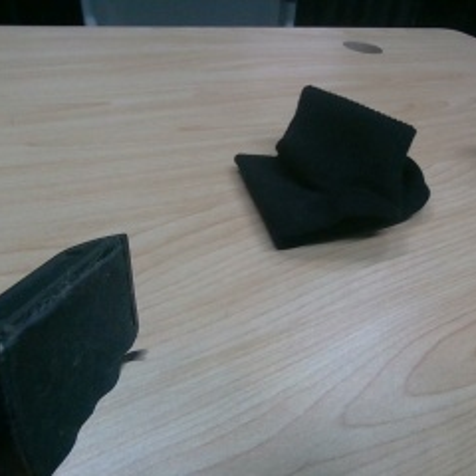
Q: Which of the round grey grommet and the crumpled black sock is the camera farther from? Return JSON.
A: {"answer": "round grey grommet"}
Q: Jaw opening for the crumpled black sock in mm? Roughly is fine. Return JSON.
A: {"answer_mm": 97}
